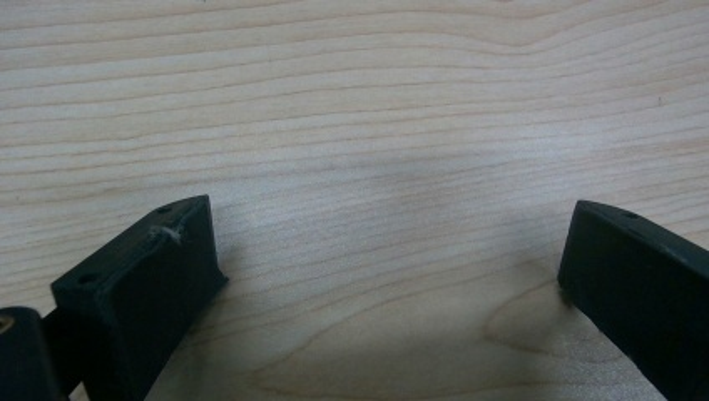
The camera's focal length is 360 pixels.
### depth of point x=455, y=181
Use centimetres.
Approximately 11.1 cm.

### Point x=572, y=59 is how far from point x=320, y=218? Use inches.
Approximately 4.3 in.

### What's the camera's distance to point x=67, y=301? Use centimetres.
Approximately 5.4 cm.

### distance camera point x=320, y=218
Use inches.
Approximately 4.2 in.

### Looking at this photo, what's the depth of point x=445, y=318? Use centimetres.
Approximately 9.4 cm.

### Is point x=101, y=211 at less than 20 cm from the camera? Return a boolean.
True

